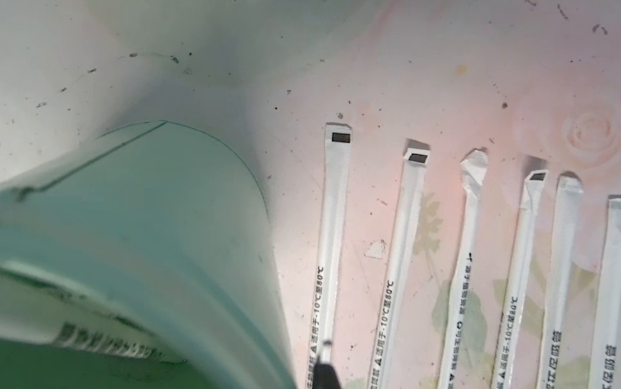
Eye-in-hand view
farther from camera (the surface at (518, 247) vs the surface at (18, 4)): surface at (518, 247)
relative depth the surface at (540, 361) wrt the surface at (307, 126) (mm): 41
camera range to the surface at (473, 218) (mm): 254
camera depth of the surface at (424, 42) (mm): 238
